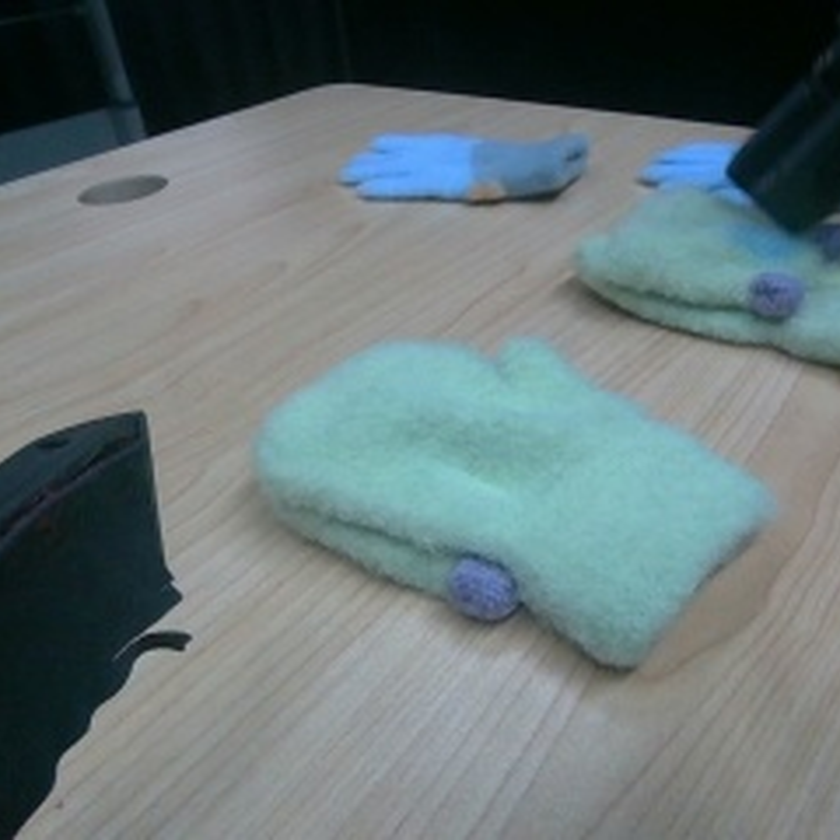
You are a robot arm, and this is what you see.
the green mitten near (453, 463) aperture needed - 4.1 inches.
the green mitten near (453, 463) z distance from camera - 7.1 inches.
